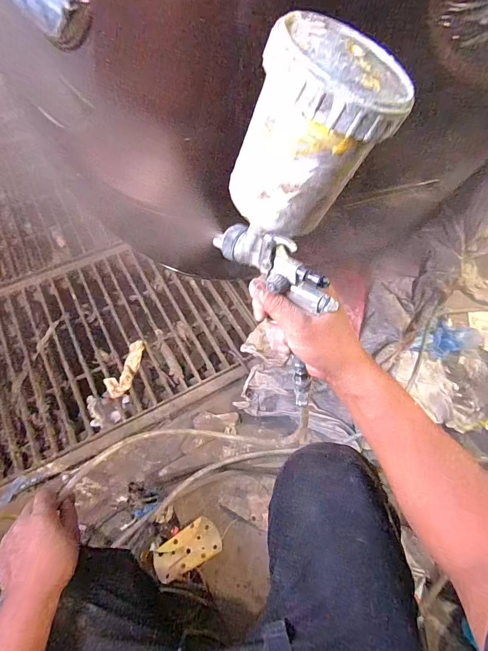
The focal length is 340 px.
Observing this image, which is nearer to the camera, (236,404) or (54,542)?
(54,542)

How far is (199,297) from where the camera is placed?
1.053m

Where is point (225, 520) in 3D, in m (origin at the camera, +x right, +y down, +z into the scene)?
(-0.043, 0.453, 0.797)

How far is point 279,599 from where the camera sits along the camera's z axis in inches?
16.03

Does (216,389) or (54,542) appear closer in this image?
(54,542)

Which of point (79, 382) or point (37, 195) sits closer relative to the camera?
point (79, 382)

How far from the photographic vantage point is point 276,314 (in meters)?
0.353

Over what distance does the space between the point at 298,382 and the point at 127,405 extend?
0.596 metres

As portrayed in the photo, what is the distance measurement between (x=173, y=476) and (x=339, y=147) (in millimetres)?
816

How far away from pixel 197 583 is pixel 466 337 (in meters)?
0.946

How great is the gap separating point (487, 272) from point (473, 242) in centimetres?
38.2

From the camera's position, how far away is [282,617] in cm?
39.6

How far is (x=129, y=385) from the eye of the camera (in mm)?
886

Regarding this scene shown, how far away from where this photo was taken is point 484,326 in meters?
1.076

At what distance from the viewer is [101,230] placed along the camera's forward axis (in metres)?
1.132

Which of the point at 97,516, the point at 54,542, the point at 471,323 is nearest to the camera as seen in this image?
the point at 54,542

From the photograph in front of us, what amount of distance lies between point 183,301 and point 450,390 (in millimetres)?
800

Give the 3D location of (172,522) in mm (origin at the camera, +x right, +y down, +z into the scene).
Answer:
(-163, 446, 777)

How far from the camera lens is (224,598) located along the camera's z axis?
0.720 m

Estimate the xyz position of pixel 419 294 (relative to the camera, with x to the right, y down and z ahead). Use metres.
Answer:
(0.467, -0.083, 0.912)

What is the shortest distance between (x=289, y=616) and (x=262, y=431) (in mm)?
490

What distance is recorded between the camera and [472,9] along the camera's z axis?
375mm

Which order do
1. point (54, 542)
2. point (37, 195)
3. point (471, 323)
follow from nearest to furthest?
1. point (54, 542)
2. point (471, 323)
3. point (37, 195)
